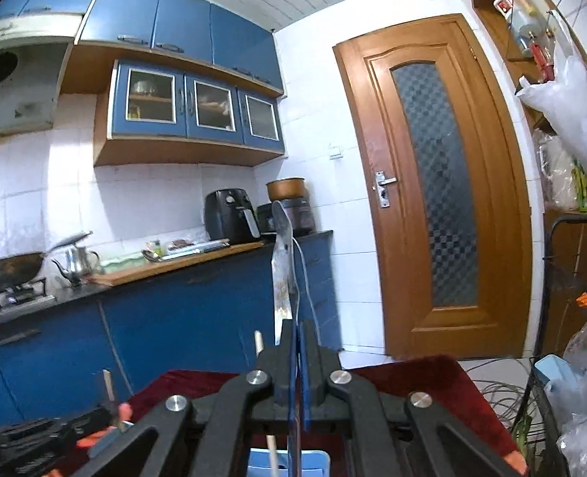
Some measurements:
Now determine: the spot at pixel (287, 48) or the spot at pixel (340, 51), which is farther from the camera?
spot at pixel (287, 48)
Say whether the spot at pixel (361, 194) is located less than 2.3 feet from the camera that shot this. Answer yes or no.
no
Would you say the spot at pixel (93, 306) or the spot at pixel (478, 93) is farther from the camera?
spot at pixel (478, 93)
